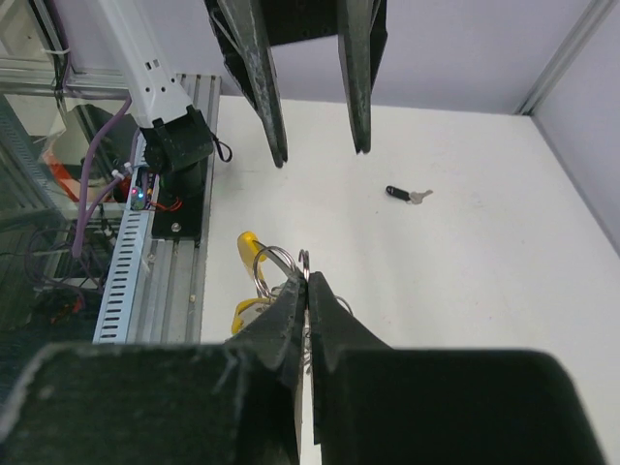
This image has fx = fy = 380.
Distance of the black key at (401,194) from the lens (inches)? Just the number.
25.9

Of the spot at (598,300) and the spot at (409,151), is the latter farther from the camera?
yes

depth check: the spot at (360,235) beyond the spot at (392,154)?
no

